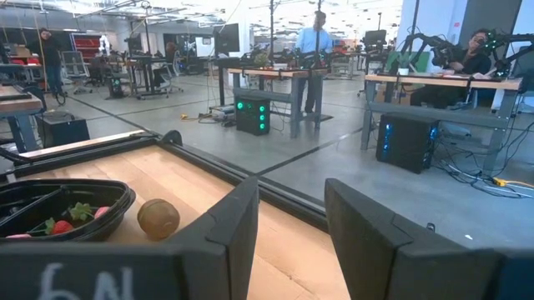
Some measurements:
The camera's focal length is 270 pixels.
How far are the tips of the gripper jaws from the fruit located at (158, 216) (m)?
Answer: 0.33
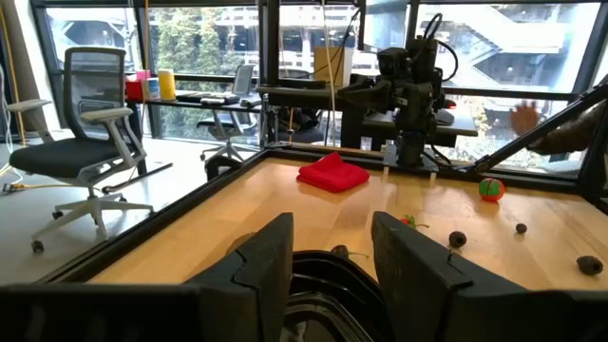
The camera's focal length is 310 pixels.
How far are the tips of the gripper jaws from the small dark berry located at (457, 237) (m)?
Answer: 0.40
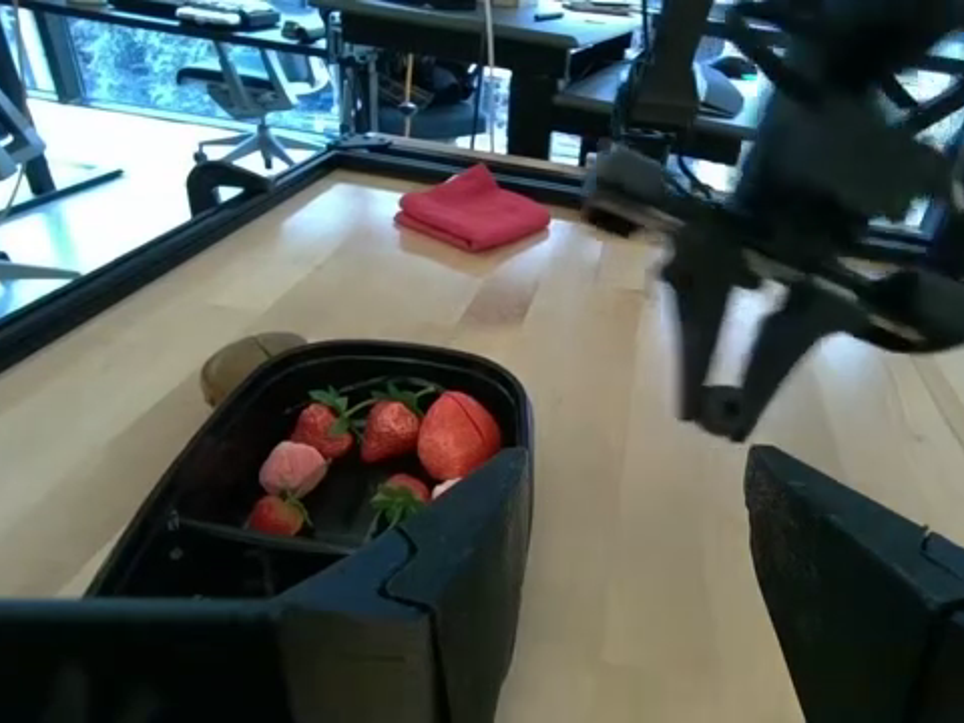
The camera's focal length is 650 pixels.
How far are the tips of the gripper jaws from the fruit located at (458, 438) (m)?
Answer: 0.25
